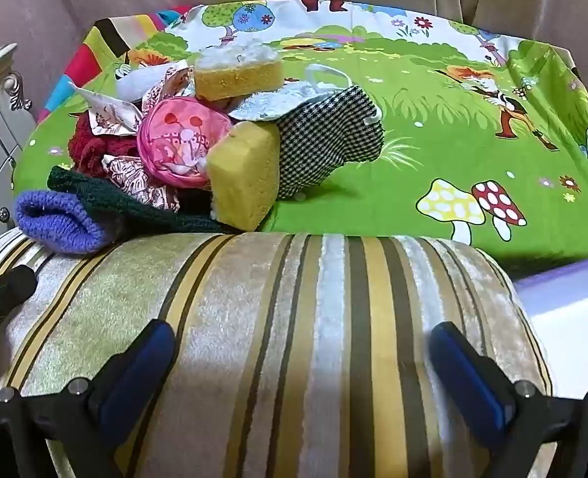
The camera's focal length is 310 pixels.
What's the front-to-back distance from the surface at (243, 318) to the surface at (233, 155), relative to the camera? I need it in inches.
2.2 inches
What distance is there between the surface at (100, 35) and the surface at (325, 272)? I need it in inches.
22.1 inches
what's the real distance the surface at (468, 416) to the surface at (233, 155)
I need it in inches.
6.6 inches
